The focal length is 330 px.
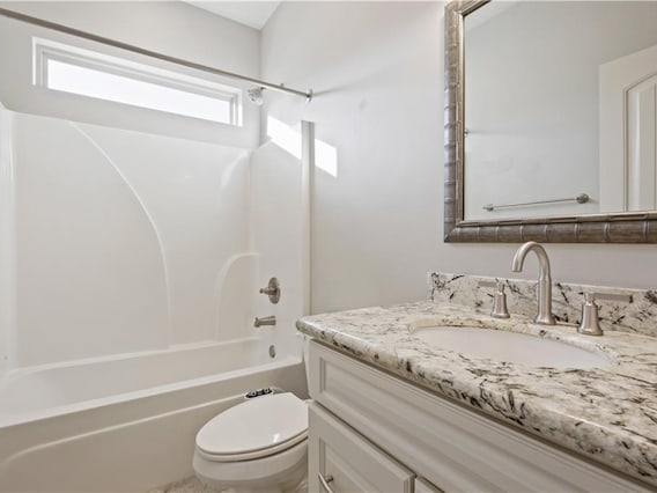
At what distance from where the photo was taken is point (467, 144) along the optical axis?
113 centimetres

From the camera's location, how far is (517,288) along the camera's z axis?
96cm

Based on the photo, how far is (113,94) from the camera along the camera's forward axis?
228 cm

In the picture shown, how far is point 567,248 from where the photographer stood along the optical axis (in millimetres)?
888

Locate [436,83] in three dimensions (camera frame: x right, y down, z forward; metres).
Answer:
(0.40, -0.60, 1.23)

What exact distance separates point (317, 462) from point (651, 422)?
0.72 m

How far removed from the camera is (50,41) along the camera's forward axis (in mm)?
2055

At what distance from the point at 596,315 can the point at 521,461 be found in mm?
469

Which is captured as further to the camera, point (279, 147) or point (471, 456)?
point (279, 147)

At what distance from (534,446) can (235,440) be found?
3.51 ft

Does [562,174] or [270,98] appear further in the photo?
[270,98]

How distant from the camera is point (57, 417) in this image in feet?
4.12

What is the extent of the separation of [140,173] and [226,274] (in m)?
0.90

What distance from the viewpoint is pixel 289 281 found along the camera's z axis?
205 cm

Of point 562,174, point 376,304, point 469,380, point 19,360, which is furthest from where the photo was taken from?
point 19,360

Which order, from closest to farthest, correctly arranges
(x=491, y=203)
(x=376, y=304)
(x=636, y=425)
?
(x=636, y=425), (x=491, y=203), (x=376, y=304)

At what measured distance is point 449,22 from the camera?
3.83 ft

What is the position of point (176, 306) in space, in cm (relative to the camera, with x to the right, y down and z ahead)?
(-105, 41, 228)

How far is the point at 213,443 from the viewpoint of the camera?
1.18 m

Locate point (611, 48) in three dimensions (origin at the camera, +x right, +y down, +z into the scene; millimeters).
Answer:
(698, -490, 832)

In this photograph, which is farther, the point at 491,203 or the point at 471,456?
the point at 491,203

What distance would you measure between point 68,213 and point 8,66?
908mm

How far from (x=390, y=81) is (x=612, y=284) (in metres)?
1.09
